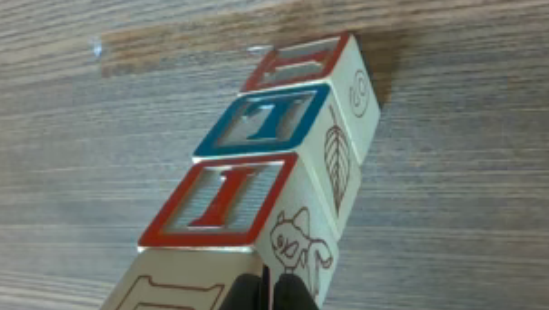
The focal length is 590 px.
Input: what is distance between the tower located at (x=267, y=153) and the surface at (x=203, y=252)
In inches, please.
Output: 1.2
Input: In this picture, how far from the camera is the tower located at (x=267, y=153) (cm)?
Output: 13.8
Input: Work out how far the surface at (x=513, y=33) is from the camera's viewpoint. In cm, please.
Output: 16.1
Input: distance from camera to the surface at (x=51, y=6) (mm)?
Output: 213
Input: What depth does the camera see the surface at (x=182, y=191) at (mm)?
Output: 138
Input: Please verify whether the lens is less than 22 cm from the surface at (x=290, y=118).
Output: yes
